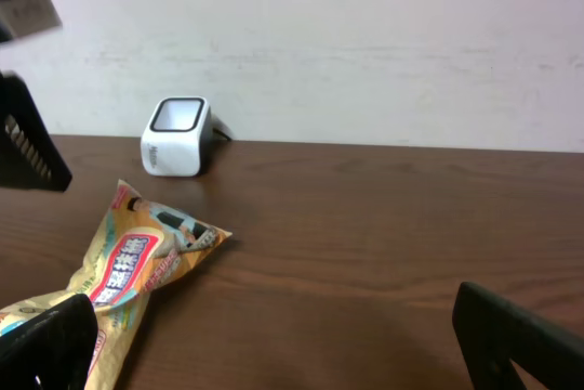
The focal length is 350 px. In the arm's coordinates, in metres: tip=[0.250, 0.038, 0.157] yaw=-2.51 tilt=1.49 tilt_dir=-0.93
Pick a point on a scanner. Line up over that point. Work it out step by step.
Scanner: at (178, 137)
Spot straight below the gripper: below the picture
Gap right in the picture ≈ -0.129 m
Gap up in the picture ≈ 0.396 m
Picture right, in the arm's axes = (cos(yaw), sin(yaw)) = (cos(-2.51), sin(-2.51)) = (-0.807, -0.590)
Picture up, in the arm's axes = (-sin(yaw), cos(yaw)) = (0.590, -0.807)
Move = gap right × picture right + gap up × picture up = -0.129 × (-0.807, -0.590) + 0.396 × (0.590, -0.807) = (0.338, -0.243) m
New position = tip + move = (0.250, 0.038) + (0.338, -0.243) = (0.588, -0.205) m
Distance to move = √(0.338² + (-0.243)²) = 0.416 m
Lined up to begin with (within 0.02 m)? 0.416 ≥ 0.02, so no
